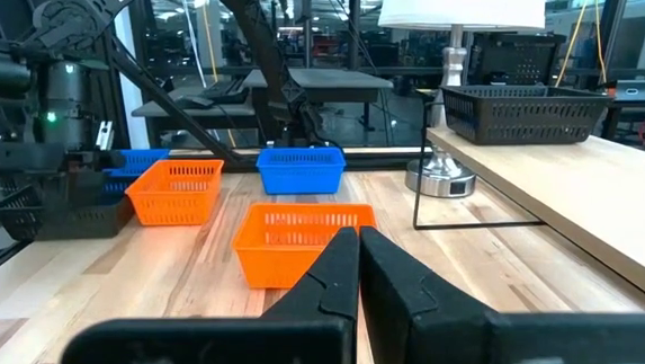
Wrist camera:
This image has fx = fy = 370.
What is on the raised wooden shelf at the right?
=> A black basket is on the raised wooden shelf.
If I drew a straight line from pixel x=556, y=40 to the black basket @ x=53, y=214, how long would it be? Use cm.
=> 270 centimetres
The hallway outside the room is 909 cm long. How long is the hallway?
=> 909 cm.
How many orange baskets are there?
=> There are two orange baskets.
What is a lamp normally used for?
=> Lighting up a space.
